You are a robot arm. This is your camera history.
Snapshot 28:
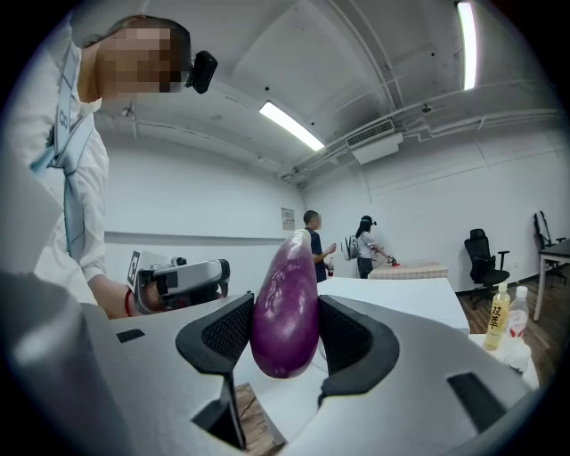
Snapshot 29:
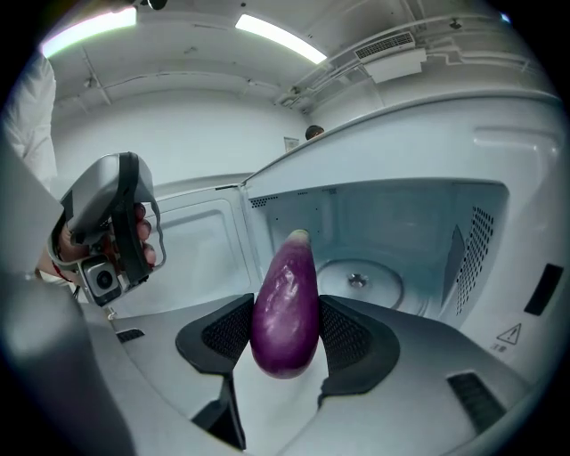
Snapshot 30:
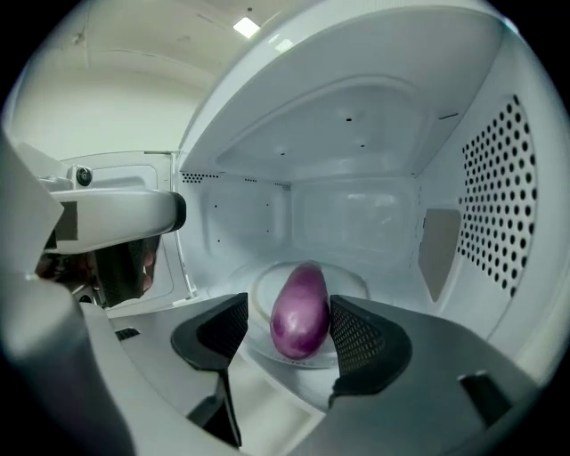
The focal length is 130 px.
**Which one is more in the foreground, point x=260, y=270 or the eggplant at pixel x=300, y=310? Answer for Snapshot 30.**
the eggplant at pixel x=300, y=310

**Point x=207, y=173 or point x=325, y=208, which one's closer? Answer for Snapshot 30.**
point x=207, y=173

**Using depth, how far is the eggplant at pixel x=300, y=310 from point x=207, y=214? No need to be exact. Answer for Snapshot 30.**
0.2 m

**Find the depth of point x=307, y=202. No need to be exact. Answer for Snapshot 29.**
0.3 m

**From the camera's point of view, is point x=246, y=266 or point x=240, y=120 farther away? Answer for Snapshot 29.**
point x=240, y=120

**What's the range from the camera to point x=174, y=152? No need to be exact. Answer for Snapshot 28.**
1.8 m

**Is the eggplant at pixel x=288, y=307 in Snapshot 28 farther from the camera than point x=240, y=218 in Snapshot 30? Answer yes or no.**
no

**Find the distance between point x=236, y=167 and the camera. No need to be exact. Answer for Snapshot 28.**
2.5 m

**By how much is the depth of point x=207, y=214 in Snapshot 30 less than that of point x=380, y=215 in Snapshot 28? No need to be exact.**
2.1 m

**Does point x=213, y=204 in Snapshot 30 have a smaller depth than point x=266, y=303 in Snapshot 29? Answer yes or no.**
no

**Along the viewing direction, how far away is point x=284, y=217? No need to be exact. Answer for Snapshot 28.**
3.2 m

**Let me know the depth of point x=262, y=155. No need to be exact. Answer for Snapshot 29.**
2.3 m

